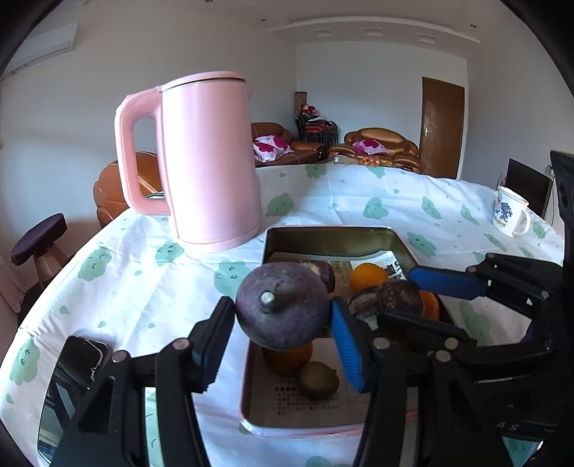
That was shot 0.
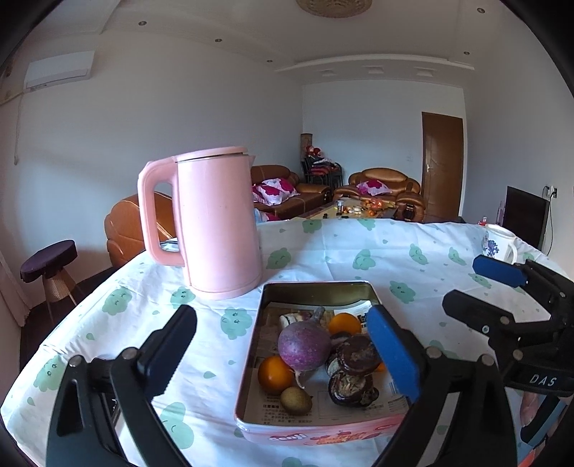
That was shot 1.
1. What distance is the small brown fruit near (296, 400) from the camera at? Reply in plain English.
Roughly 0.153 m.
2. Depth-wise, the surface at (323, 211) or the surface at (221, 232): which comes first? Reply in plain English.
Closer: the surface at (221, 232)
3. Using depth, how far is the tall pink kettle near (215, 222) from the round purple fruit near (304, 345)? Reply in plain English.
~0.208 m
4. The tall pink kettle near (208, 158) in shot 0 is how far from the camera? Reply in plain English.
Somewhere near 0.231 m.
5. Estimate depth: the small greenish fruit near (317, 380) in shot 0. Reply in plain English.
The small greenish fruit near (317, 380) in shot 0 sits about 0.117 m away.
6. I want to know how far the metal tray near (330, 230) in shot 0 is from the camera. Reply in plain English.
0.244 m, roughly.
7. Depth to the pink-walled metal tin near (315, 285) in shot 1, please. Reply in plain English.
I'd estimate 0.296 m.
